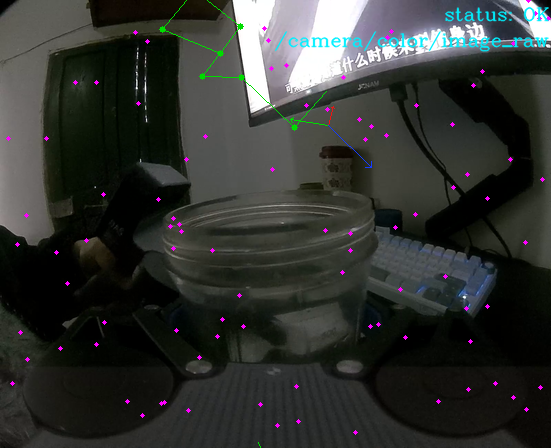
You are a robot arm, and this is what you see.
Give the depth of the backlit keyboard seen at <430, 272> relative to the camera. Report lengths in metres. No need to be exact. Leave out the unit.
0.29
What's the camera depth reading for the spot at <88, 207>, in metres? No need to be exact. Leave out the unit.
1.12
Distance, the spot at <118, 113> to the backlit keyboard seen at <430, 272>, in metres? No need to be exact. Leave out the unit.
1.50
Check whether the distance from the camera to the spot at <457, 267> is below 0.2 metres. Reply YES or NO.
NO.
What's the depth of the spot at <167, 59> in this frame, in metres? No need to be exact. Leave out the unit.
1.15
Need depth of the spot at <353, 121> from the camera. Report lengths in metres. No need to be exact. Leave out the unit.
0.62
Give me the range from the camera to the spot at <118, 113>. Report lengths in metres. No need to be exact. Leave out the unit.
1.12
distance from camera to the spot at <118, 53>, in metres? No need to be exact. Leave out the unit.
1.01
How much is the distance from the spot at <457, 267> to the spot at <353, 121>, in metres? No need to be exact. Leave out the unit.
0.48
